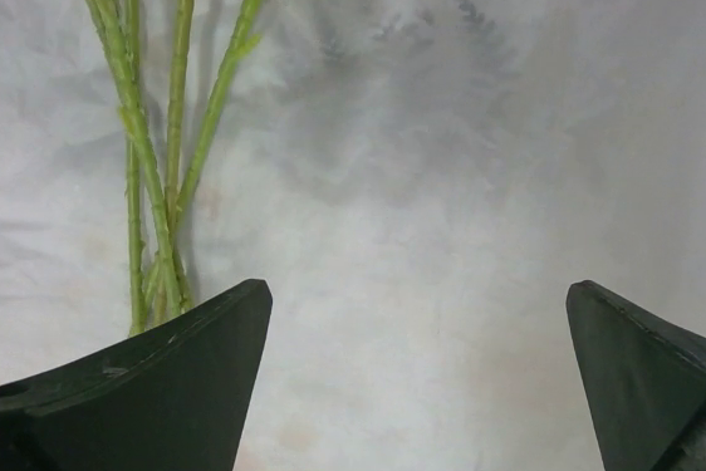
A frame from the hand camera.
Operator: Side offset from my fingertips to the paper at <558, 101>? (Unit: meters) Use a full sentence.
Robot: The off-center distance of the paper at <558, 101> from the gripper centerline is 0.050 meters to the right.
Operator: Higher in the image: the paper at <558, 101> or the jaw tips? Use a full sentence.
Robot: The paper at <558, 101> is higher in the image.
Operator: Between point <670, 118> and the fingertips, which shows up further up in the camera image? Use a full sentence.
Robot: In the camera image, point <670, 118> appears further up.
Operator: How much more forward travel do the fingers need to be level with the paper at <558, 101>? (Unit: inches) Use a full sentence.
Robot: Counting only the direction the gripper points, the paper at <558, 101> is ahead of the jaw tips by 3.0 inches.
